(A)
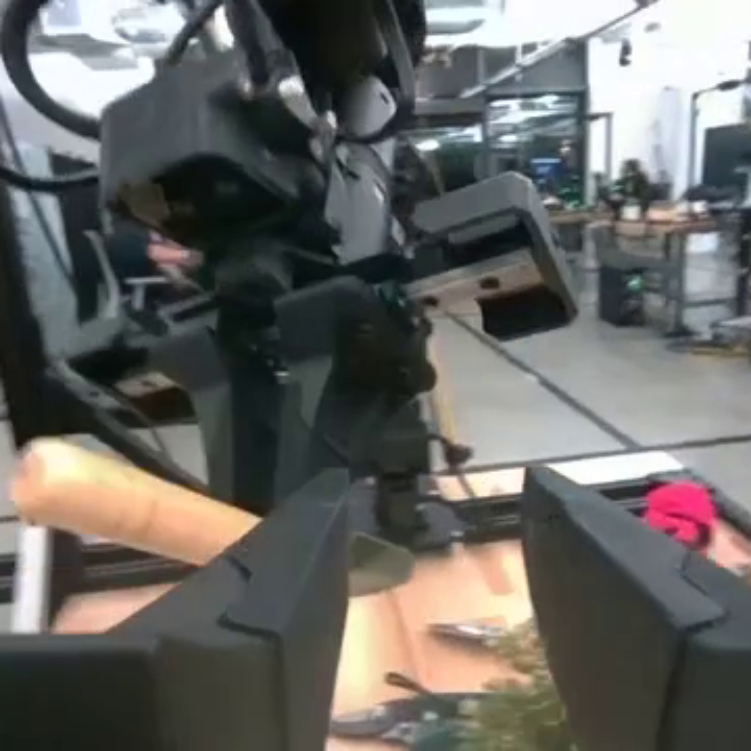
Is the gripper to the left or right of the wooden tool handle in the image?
right
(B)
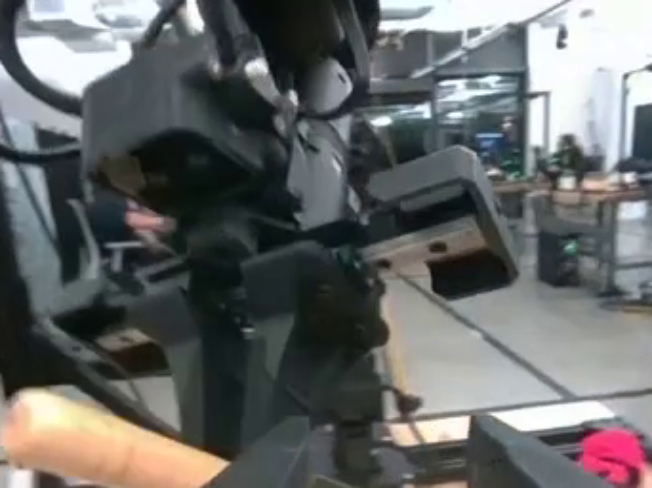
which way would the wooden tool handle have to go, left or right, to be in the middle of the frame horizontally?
right
